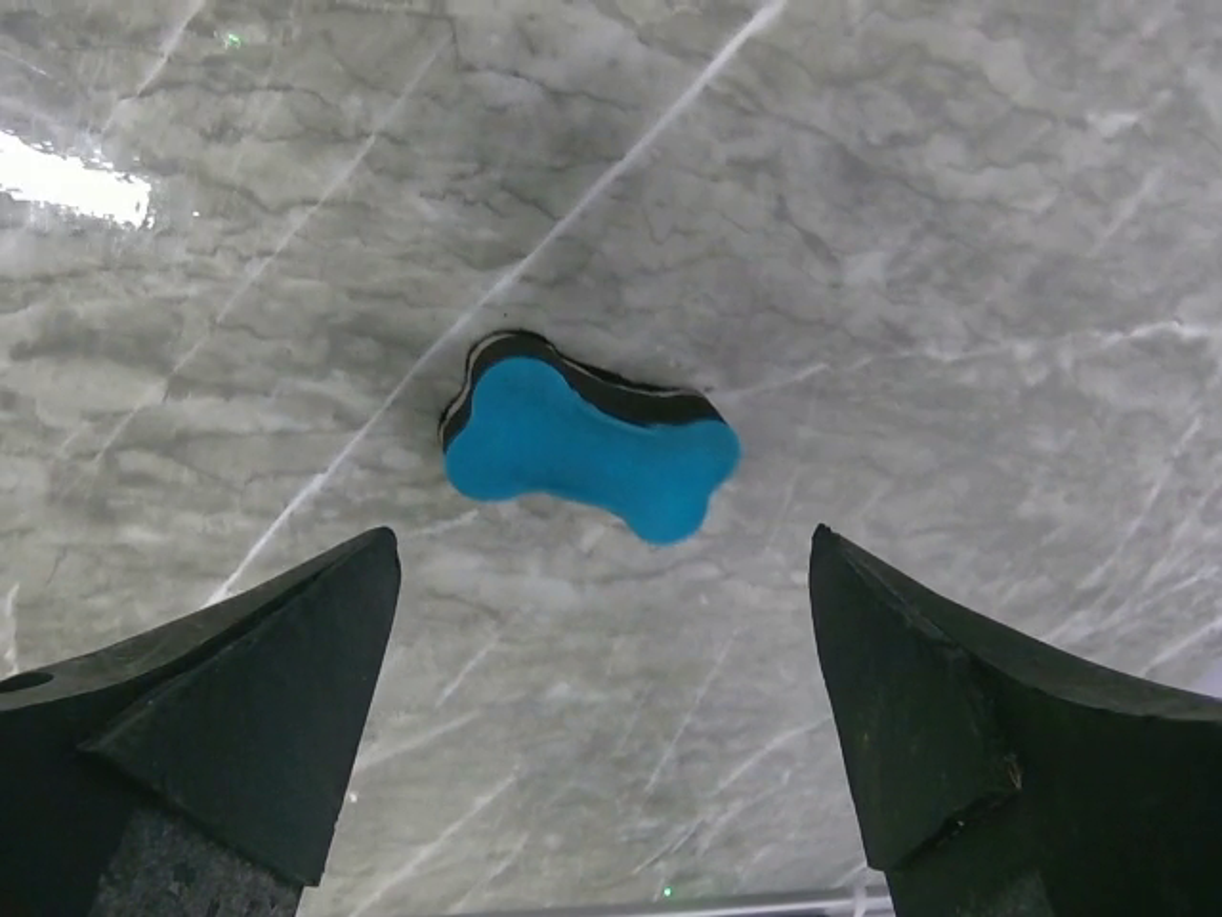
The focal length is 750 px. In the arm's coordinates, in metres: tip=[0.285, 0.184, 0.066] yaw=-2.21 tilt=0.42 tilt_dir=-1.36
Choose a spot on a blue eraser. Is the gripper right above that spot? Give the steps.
Blue eraser: at (589, 451)
Going straight down, the gripper lands at: (562, 457)
Error right in the image: about 0.006 m
Error up in the image: about 0.000 m
Image right, in the arm's axes = (cos(yaw), sin(yaw)) = (cos(-2.21), sin(-2.21)) = (-0.597, -0.803)
Image up, in the arm's axes = (-sin(yaw), cos(yaw)) = (0.803, -0.597)
Move = error right * image right + error up * image up = 0.006 * (-0.597, -0.803) + 0.000 * (0.803, -0.597) = (-0.004, -0.005) m
New position = tip + move = (0.285, 0.184) + (-0.004, -0.005) = (0.281, 0.179) m
Length of the move = sqrt((-0.004)^2 + (-0.005)^2) = 0.006 m
Lined up (within 0.02 m)? 0.006 < 0.02, so yes
